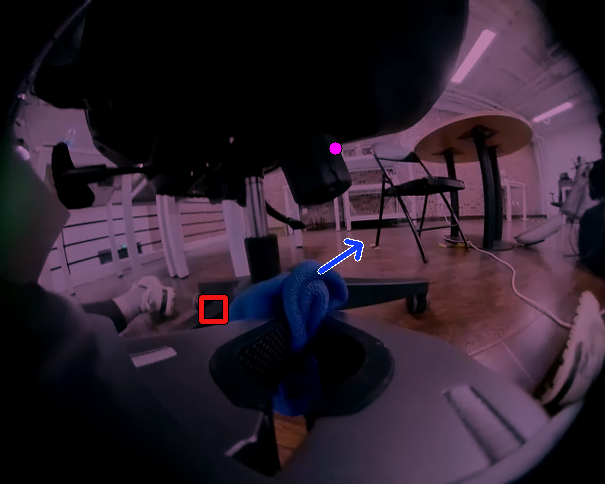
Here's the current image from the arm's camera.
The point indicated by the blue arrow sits 1.096 meters from the camera.
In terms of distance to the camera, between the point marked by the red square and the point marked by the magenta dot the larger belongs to the point marked by the red square.
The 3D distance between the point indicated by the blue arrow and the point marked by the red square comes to 1.092 meters.
